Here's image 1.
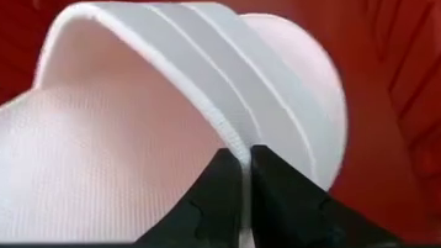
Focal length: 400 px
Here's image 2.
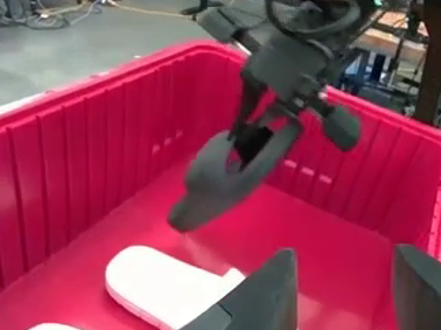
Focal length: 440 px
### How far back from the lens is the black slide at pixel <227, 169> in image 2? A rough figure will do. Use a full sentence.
The camera is separated from the black slide at pixel <227, 169> in image 2 by 47cm.

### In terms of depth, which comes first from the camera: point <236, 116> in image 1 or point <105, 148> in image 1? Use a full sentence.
Comparing point <236, 116> in image 1 with point <105, 148> in image 1, the nearer to the camera is point <236, 116> in image 1.

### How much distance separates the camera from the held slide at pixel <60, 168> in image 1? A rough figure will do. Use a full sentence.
The held slide at pixel <60, 168> in image 1 appears at a camera distance of 14cm.

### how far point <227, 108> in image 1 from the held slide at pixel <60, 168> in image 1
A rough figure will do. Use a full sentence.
The 3D distance between point <227, 108> in image 1 and the held slide at pixel <60, 168> in image 1 comes to 7cm.

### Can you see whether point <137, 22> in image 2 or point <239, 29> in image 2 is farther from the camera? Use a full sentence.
Of point <137, 22> in image 2 and point <239, 29> in image 2, the more remote from the camera is point <137, 22> in image 2.

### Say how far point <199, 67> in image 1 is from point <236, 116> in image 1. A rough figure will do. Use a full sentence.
Taking depth into account, point <199, 67> in image 1 and point <236, 116> in image 1 are 2cm apart.

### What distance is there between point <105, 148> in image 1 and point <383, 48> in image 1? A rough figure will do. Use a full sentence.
The distance from point <105, 148> in image 1 to point <383, 48> in image 1 is 34cm.

